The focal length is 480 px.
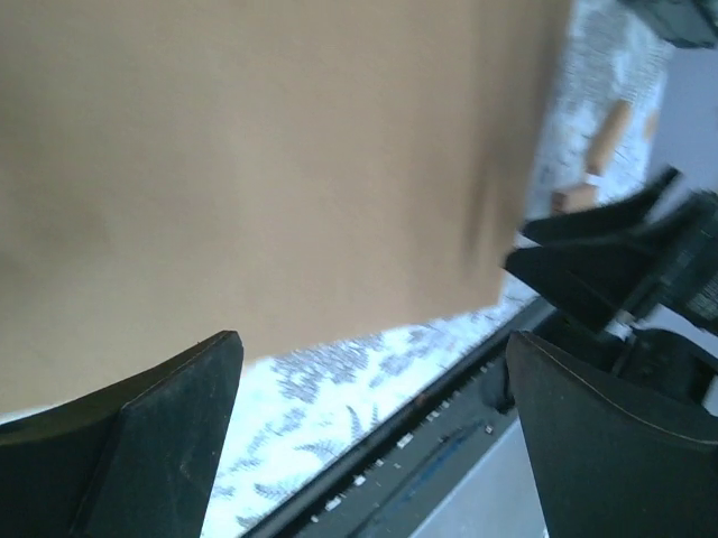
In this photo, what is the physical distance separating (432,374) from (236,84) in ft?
0.864

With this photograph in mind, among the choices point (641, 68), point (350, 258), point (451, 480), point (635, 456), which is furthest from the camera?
point (641, 68)

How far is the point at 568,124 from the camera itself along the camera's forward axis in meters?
0.415

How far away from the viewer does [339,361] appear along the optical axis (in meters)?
0.293

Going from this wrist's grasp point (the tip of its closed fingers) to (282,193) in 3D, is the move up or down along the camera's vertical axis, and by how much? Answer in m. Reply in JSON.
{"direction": "up", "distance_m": 0.056}

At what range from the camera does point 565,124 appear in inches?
16.24

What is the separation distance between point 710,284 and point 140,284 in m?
0.321

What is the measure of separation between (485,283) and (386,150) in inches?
6.78

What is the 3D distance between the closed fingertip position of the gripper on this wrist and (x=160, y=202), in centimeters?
10.3

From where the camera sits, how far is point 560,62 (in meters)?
0.375

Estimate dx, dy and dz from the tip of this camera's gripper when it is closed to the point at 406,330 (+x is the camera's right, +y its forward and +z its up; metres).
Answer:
(0.028, 0.185, -0.022)

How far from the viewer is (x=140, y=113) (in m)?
0.175

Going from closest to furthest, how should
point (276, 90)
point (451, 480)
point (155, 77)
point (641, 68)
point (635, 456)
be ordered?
point (635, 456) < point (155, 77) < point (276, 90) < point (451, 480) < point (641, 68)

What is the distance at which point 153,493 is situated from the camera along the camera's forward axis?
0.091 metres

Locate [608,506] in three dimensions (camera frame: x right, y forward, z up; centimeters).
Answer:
(4.4, 8.2, -4.2)

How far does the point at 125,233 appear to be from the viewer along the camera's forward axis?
18.4 centimetres

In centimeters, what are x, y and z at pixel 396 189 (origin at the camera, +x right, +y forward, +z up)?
(2.2, 28.3, 4.6)

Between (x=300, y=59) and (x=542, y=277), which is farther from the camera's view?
(x=542, y=277)

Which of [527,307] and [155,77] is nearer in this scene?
[155,77]

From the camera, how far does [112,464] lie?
78mm

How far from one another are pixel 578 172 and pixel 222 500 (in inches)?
16.27

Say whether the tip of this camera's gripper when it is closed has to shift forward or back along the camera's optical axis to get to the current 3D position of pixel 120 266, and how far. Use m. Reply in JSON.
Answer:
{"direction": "forward", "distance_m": 0.037}

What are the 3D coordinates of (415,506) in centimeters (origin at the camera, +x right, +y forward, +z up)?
(5.0, 42.0, -21.0)

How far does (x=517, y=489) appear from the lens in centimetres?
61.9

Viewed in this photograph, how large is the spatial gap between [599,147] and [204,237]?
41.2 cm

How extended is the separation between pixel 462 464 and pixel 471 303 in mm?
180
